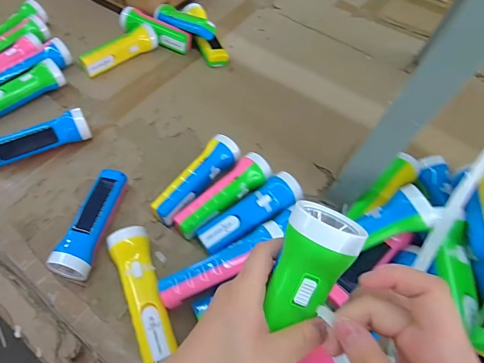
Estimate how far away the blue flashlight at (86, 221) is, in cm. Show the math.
Edge pixels: (108, 169), (64, 277)
Actual span ≈ 16.8 cm
Span in pixels = √((108 - 64)² + (277 - 169)²) = 117 px
Focal length ≈ 330 px
Distance from the camera = focal length × actual span / span in pixels = 330 × 16.8 / 117 = 47.4 cm
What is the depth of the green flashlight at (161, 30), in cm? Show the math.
Edge pixels: (119, 15), (191, 48)
Actual span ≈ 17.3 cm
Span in pixels = √((191 - 119)² + (48 - 15)²) = 79 px
Distance from the camera = focal length × actual span / span in pixels = 330 × 17.3 / 79 = 72.3 cm
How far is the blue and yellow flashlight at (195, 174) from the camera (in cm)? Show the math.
Edge pixels: (156, 217), (233, 141)
Actual span ≈ 17.0 cm
Span in pixels = √((233 - 156)² + (217 - 141)²) = 108 px
Distance from the camera = focal length × actual span / span in pixels = 330 × 17.0 / 108 = 51.9 cm
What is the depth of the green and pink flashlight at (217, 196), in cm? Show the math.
Edge pixels: (181, 233), (265, 160)
Actual span ≈ 17.0 cm
Span in pixels = √((265 - 181)² + (233 - 160)²) = 111 px
Distance from the camera = focal length × actual span / span in pixels = 330 × 17.0 / 111 = 50.5 cm
